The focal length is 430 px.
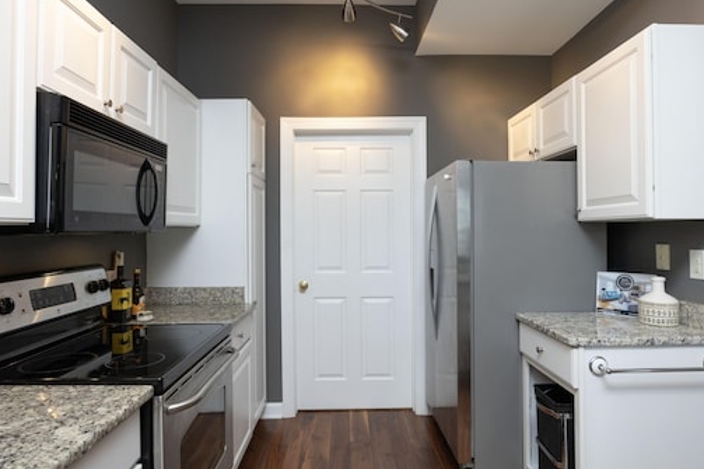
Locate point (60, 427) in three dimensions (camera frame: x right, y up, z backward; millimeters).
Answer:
(-648, -430, -983)

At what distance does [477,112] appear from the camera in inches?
119

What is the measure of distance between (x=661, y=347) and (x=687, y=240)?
511mm

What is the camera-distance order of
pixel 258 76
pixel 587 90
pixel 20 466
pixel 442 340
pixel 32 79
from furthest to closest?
pixel 258 76, pixel 442 340, pixel 587 90, pixel 32 79, pixel 20 466

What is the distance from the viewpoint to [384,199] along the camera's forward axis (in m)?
3.11

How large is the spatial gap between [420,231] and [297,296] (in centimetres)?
99

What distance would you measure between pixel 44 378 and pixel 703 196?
2.31m

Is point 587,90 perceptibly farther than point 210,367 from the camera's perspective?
Yes

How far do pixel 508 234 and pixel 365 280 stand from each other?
4.02 ft

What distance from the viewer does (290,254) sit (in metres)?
3.03

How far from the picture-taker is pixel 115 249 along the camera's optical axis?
224 cm

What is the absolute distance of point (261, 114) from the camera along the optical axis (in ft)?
9.68

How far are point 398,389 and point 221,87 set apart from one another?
248 centimetres

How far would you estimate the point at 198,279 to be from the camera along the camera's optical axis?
255 centimetres

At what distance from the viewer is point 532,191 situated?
2.17 meters

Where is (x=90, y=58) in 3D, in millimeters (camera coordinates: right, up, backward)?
(-901, 609, -1489)

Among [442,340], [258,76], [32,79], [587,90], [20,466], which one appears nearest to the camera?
[20,466]

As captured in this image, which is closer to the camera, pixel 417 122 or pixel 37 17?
pixel 37 17

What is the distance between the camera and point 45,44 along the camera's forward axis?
1235 millimetres

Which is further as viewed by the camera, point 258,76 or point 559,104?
point 258,76

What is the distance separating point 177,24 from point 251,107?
990mm

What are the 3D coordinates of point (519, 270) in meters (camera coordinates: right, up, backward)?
(0.85, -0.18, -2.17)

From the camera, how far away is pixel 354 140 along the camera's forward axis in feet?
10.2
